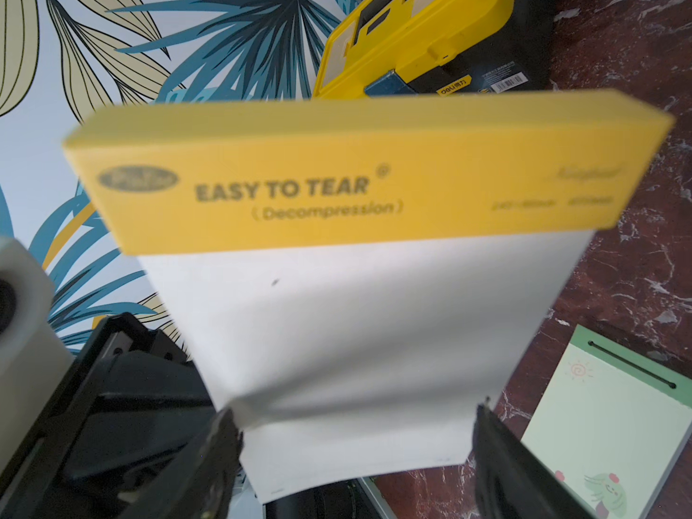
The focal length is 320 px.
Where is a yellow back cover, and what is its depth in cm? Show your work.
Location: (238, 175)
Opposite edges: (82, 182), (650, 161)
Size in pixels = sqrt((650 - 82)**2 + (182 - 161)**2) = 568 px
Physical size ~ 9.4 cm
Depth = focal length * physical size / size in pixels = 320 * 9.4 / 568 = 5.3 cm
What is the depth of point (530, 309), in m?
0.081
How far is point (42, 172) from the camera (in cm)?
44.9
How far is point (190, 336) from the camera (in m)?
0.075
